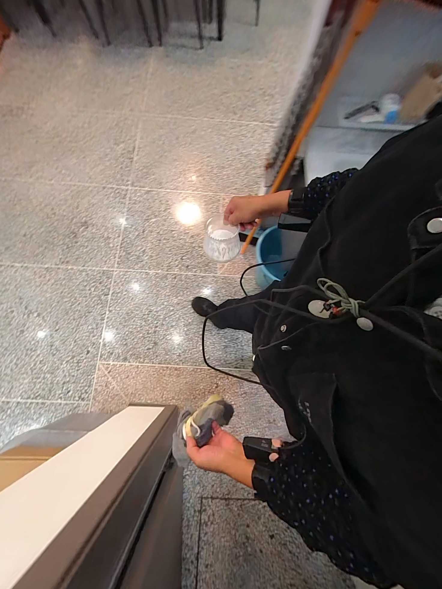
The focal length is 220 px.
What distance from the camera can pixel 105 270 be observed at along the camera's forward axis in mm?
1732

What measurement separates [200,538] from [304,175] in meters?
2.168

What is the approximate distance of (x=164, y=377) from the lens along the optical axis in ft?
4.772

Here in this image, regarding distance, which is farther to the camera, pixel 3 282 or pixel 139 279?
pixel 3 282

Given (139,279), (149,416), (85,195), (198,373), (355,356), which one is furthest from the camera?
(85,195)

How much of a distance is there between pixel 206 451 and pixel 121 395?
119.8 cm

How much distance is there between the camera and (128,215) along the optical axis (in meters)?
1.935

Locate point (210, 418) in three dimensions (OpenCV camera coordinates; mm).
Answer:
(-27, 311, 550)

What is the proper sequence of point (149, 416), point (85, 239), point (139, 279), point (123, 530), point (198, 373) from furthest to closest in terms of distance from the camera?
1. point (85, 239)
2. point (139, 279)
3. point (198, 373)
4. point (149, 416)
5. point (123, 530)

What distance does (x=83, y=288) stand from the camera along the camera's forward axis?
67.40 inches

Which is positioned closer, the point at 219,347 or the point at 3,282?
the point at 219,347

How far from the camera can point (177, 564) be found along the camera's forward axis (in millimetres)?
912

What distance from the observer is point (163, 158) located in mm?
2312

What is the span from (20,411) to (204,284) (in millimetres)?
1581

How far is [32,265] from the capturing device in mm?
1940

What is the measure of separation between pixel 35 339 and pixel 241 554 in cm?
199.4

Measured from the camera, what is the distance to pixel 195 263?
1.709 meters

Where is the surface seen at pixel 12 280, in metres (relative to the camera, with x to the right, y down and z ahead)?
(-1.840, -0.120, 1.940)

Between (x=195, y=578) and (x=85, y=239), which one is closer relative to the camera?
(x=195, y=578)

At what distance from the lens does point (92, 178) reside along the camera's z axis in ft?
7.369

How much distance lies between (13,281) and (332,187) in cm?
251.4

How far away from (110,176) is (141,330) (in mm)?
1731

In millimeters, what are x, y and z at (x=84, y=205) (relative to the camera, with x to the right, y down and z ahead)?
(-1276, -835, 2060)
